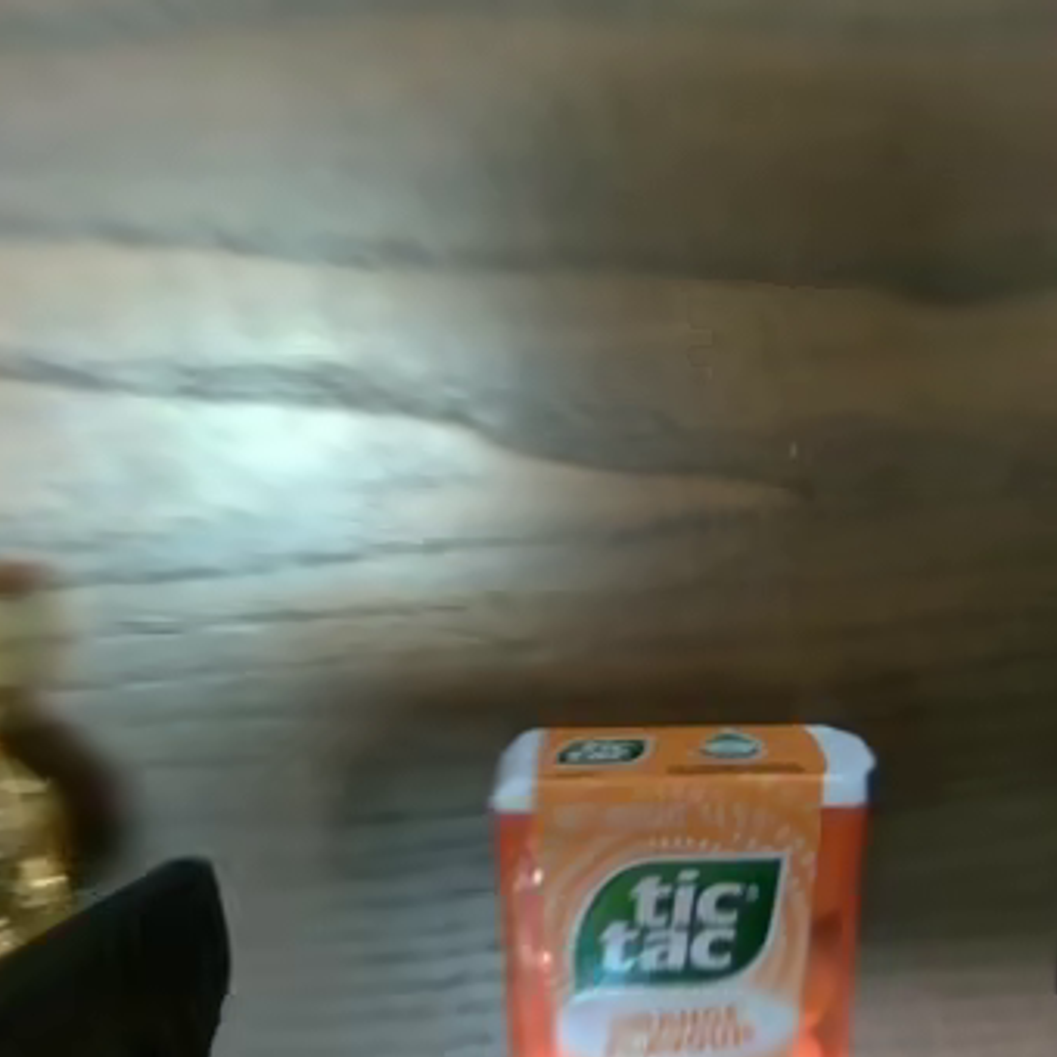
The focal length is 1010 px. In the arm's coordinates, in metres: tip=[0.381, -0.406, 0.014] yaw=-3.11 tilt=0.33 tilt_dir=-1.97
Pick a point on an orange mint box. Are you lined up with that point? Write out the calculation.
Orange mint box: pixel (685, 918)
Where the gripper would land: (624, 935)
Error right in the image ≈ 0.006 m
Error up in the image ≈ 0.003 m
Image right, in the arm's axes = (cos(yaw), sin(yaw)) = (cos(-3.11), sin(-3.11)) = (-1.000, -0.032)
Image up, in the arm's axes = (-sin(yaw), cos(yaw)) = (0.032, -1.000)
Move = error right × image right + error up × image up = 0.006 × (-1.000, -0.032) + 0.003 × (0.032, -1.000) = (-0.006, -0.003) m
Target = tip + move = (0.381, -0.406) + (-0.006, -0.003) = (0.375, -0.409) m
Length of the move = √((-0.006)² + (-0.003)²) = 0.007 m
Lined up (within 0.02 m)? 0.007 < 0.02, so yes
